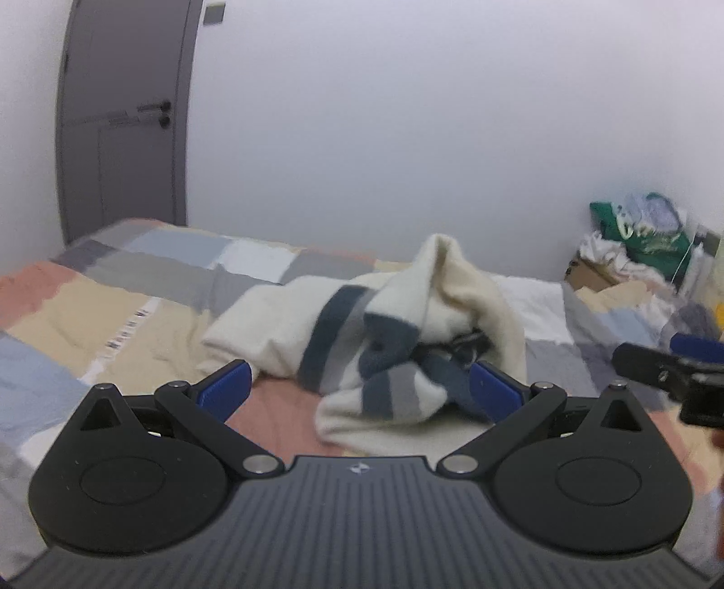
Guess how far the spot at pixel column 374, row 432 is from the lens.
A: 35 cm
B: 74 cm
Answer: A: 35 cm
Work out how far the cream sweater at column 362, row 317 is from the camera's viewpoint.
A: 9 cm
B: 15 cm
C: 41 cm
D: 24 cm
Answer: C: 41 cm
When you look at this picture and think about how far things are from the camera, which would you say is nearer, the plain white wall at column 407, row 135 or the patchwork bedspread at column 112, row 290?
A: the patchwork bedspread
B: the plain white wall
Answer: A: the patchwork bedspread
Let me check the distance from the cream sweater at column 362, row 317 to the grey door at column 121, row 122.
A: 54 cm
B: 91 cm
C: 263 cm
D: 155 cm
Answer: D: 155 cm
